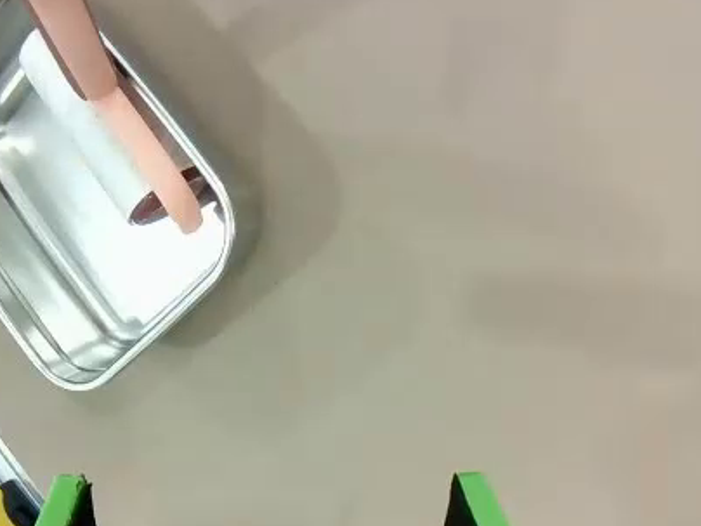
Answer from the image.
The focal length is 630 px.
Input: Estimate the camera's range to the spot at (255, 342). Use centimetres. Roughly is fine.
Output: 30
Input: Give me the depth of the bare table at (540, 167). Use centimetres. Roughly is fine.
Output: 26
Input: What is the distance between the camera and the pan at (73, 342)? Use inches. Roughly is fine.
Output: 11
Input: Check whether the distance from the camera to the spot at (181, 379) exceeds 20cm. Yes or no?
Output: yes
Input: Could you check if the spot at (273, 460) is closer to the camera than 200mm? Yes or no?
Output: no
